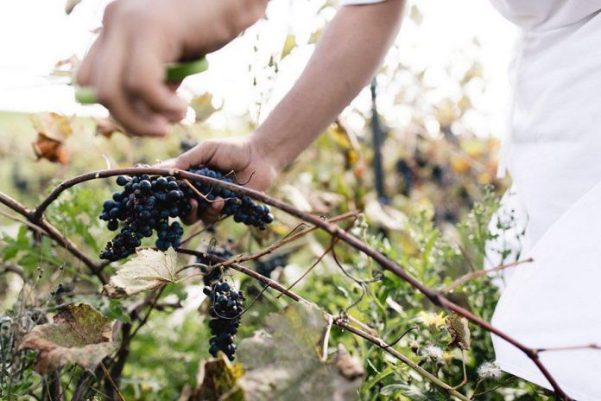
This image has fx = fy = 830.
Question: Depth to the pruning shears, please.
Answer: Somewhere near 674 mm.

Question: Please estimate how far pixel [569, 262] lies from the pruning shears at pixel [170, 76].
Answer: They're about 471 mm apart.

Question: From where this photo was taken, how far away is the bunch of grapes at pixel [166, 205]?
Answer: I'd say 905 mm.

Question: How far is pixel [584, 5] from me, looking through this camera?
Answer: Somewhere near 954 mm.

